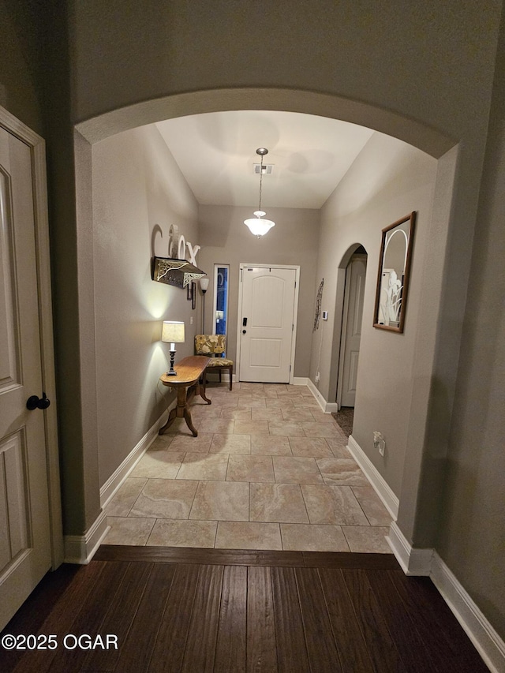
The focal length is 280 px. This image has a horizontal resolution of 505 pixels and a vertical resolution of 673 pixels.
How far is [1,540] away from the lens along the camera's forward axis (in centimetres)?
116

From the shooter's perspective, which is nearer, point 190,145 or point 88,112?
point 88,112

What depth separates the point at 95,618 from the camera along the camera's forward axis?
1253 millimetres

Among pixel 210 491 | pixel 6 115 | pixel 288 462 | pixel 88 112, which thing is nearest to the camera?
pixel 6 115

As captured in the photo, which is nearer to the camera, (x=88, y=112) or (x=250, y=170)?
(x=88, y=112)

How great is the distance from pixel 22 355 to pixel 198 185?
142 inches

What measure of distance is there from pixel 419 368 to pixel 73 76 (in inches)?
85.0

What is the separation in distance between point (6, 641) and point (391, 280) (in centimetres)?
285

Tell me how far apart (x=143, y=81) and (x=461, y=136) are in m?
1.45

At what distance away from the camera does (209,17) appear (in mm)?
1213

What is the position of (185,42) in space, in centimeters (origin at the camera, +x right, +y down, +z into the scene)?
(-29, -128, 122)

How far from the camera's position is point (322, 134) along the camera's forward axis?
2.61 m

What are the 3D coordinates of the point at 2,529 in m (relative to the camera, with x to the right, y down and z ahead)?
(-1.03, 0.80, 1.16)

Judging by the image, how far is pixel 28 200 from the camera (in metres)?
1.21

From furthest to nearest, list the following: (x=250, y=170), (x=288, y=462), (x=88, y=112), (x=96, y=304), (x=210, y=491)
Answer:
1. (x=250, y=170)
2. (x=288, y=462)
3. (x=210, y=491)
4. (x=96, y=304)
5. (x=88, y=112)

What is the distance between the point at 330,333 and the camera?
3.86 meters

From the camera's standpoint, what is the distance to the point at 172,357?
2959 mm

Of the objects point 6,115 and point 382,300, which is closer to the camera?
point 6,115

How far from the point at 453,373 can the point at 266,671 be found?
1497mm

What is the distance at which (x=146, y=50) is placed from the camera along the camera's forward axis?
48.3 inches

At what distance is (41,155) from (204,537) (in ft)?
7.09

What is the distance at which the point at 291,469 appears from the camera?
2428mm

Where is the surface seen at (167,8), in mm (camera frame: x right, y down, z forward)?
(-364, -1408, 1208)
